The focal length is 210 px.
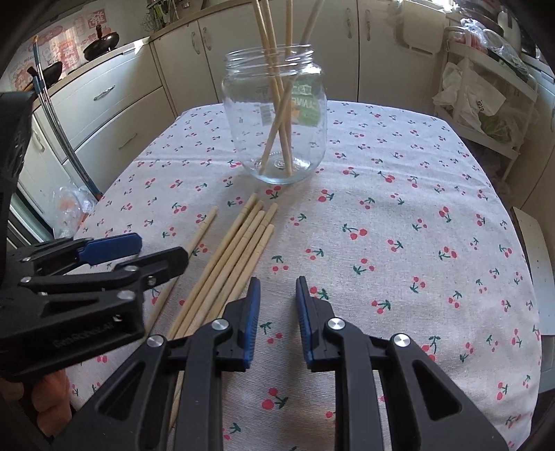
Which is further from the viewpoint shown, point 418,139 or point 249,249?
point 418,139

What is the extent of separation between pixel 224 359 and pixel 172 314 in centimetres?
8.2

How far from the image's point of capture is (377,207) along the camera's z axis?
161mm

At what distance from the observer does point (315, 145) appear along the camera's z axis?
17.4 cm

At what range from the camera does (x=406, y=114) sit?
261mm

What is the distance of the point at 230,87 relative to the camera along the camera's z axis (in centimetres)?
12.3

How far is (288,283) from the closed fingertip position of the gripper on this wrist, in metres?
0.007

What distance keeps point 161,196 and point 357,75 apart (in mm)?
883

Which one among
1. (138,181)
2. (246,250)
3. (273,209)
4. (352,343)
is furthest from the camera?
(138,181)

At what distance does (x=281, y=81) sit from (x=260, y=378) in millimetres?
181

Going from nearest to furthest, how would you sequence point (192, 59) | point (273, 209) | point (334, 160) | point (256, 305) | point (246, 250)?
point (256, 305) < point (246, 250) < point (273, 209) < point (334, 160) < point (192, 59)

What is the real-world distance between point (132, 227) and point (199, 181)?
8.7cm

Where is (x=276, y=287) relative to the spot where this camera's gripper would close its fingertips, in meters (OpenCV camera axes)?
(-0.002, -0.002, 0.003)

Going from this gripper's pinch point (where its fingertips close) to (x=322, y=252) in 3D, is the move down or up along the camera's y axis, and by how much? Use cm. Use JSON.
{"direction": "up", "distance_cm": 2.3}

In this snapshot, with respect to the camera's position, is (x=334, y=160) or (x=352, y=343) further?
(x=334, y=160)

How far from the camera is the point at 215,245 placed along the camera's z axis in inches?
6.19

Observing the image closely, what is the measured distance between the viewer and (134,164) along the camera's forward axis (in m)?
0.26

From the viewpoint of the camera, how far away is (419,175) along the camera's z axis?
17.9 cm

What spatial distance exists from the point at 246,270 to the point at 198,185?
116 millimetres

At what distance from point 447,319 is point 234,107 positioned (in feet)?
0.69

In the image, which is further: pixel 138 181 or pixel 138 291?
pixel 138 181

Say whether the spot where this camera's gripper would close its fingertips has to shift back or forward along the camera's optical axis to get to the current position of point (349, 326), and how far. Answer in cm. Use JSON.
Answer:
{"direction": "back", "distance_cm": 5.4}

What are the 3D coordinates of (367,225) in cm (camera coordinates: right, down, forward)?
(6.7, -0.6, 15.2)

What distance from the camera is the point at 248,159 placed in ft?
0.59

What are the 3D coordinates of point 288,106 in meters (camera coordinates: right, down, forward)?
(0.006, -0.089, 0.132)

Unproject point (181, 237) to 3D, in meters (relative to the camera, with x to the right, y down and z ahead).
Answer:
(-0.081, 0.004, 0.166)

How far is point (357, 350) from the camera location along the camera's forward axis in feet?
0.20
